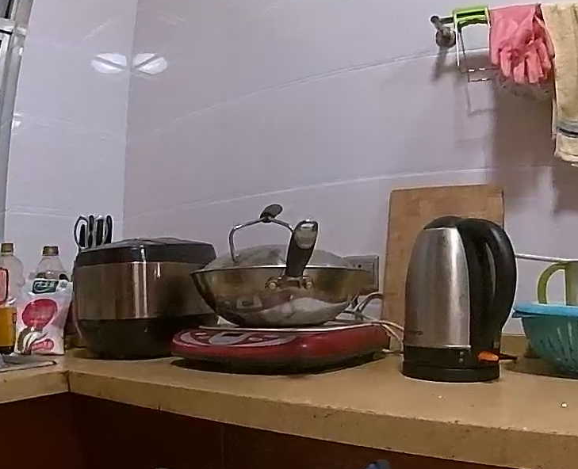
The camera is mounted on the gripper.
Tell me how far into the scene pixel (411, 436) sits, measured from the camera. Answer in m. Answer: About 0.43m from the camera.
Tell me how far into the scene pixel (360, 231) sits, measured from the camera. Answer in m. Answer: About 1.14m from the camera.
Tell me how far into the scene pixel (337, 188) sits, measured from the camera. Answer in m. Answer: About 1.19m from the camera.
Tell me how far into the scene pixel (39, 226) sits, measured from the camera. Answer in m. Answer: About 1.35m from the camera.
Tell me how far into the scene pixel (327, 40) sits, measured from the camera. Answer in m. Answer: About 1.25m from the camera.
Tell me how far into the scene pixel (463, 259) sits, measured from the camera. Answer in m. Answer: About 0.66m from the camera.
